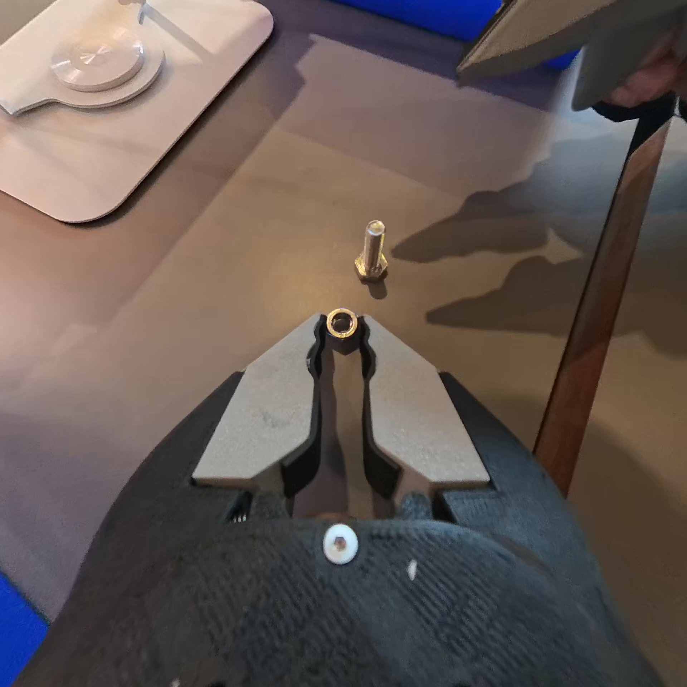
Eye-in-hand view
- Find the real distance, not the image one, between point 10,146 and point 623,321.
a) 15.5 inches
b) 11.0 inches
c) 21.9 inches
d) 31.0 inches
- a
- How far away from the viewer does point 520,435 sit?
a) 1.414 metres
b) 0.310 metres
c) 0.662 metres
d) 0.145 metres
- d
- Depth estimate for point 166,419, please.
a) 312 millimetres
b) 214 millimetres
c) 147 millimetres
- c
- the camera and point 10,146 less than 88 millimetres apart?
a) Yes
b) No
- b
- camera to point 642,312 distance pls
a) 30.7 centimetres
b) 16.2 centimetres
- b
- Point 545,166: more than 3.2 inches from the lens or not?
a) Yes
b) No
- a
